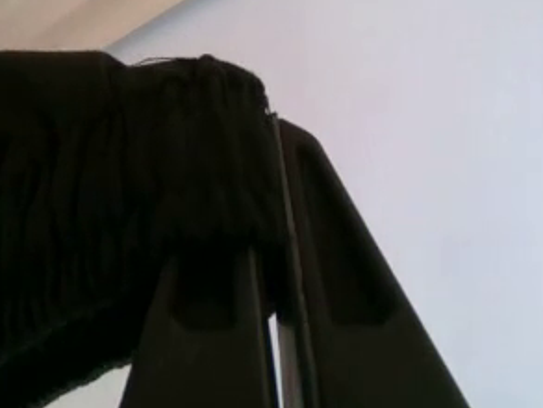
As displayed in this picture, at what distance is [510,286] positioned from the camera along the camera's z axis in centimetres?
67.8

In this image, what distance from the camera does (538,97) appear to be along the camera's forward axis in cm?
69.4

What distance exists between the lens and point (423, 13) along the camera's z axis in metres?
0.795

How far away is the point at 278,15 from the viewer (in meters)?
0.952

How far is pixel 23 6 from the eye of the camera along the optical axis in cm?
116.9

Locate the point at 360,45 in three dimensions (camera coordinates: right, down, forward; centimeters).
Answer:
(12.4, -22.3, 84.7)

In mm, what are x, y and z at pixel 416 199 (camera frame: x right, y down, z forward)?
(175, -7, 754)

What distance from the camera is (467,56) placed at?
75.0 centimetres

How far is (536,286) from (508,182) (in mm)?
115

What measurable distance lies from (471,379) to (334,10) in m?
0.529

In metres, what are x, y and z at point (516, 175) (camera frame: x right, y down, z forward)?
(0.270, -0.033, 0.694)

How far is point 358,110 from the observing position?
0.825m

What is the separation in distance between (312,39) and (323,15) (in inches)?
1.55

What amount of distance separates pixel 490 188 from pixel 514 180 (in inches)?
1.05

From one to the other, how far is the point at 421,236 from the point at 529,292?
129 mm

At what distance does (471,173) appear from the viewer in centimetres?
72.0

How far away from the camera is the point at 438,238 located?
2.392 feet
